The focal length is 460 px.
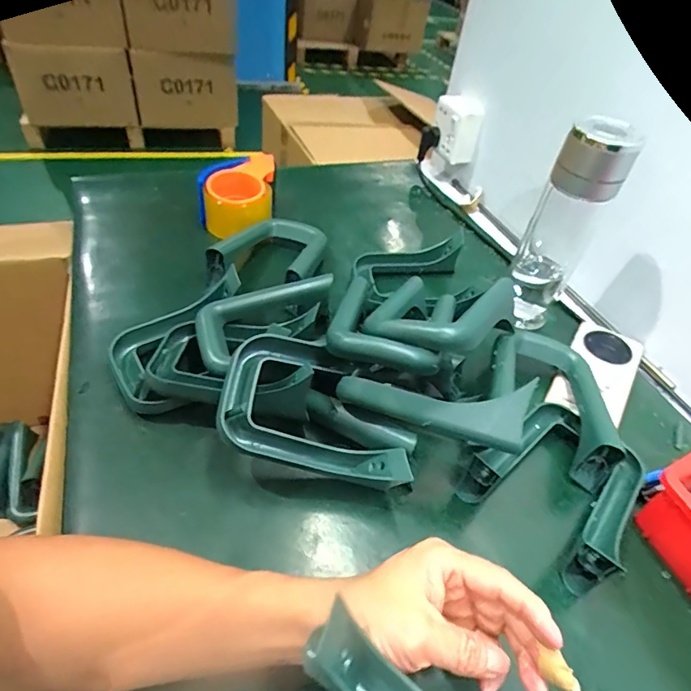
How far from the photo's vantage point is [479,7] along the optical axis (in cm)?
73.4

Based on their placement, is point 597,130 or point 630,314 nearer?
point 597,130

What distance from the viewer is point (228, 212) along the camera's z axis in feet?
2.16

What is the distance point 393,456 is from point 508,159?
62.0 centimetres

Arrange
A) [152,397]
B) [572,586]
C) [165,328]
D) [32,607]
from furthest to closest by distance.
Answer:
[165,328], [152,397], [572,586], [32,607]

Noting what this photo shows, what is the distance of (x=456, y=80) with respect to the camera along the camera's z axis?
818mm

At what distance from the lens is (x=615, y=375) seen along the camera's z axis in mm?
528

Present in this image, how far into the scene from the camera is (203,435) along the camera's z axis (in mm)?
431

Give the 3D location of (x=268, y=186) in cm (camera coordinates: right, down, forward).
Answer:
(-11.1, -23.1, 66.8)

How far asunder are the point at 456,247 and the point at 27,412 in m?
0.73

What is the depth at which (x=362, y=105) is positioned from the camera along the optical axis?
1.18 m

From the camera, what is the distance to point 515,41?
0.72 metres

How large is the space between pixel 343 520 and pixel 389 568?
117 mm

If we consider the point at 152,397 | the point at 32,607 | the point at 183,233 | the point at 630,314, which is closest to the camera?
the point at 32,607

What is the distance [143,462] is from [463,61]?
2.638 ft

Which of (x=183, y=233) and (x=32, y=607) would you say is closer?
(x=32, y=607)

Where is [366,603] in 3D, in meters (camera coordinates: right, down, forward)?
(0.012, 0.150, 0.269)

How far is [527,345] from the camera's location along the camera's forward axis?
51.2 centimetres

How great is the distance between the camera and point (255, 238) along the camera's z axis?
2.046ft

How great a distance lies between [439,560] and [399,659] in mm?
57

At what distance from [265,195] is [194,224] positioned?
0.16m

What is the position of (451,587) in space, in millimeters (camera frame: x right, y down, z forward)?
(63, 144, 274)

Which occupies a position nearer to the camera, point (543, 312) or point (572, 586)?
point (572, 586)
